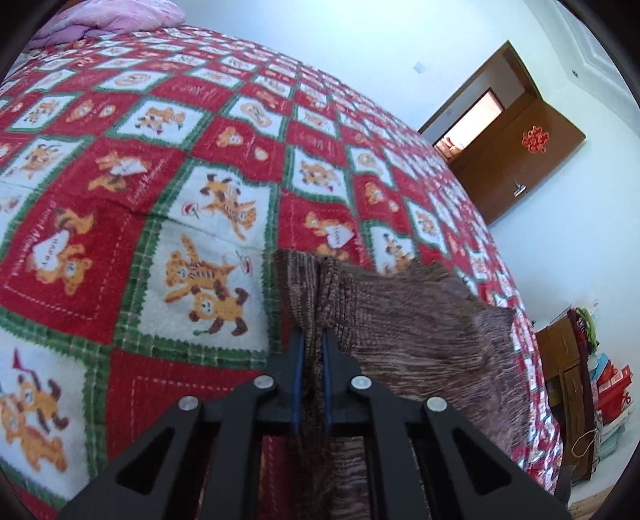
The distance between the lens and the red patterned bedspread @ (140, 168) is fourteen centimetres.
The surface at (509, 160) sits one hundred sixty-eight centimetres from the camera.
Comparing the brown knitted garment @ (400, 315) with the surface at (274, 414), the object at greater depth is the brown knitted garment @ (400, 315).
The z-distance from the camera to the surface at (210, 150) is nineteen centimetres.
